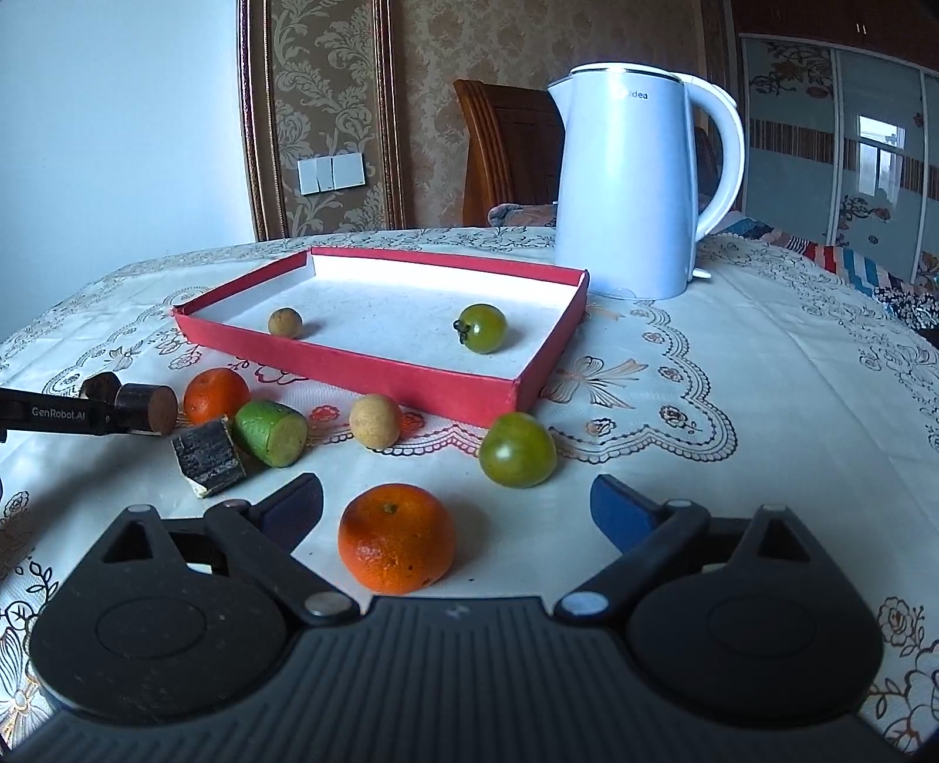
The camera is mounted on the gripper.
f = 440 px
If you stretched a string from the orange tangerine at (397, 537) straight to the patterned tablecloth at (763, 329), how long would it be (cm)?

~36.5 cm

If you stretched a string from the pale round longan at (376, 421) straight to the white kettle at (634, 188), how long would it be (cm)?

~32.0 cm

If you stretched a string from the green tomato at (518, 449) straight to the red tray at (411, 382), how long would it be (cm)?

~7.9 cm

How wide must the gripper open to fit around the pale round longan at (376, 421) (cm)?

~2.7 cm

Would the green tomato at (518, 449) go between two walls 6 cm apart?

yes

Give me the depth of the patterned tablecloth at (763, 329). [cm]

~32.6 cm

